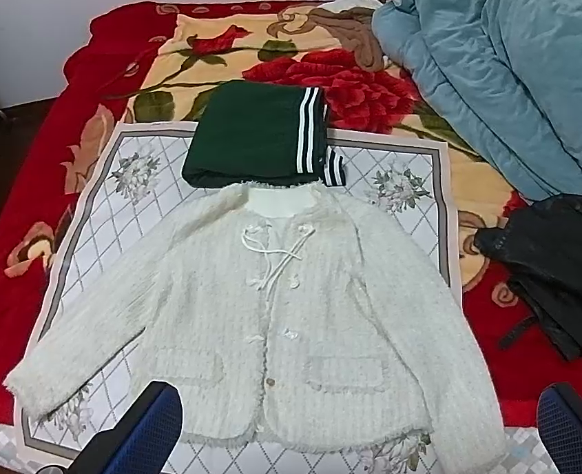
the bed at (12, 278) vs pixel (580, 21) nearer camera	pixel (580, 21)
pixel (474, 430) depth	0.570 m
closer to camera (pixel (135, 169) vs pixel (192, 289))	pixel (192, 289)
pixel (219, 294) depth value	0.754 m
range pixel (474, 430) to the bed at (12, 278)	0.952 m
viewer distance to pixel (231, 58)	1.146 m
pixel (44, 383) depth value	0.647 m
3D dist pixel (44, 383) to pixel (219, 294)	0.378 m
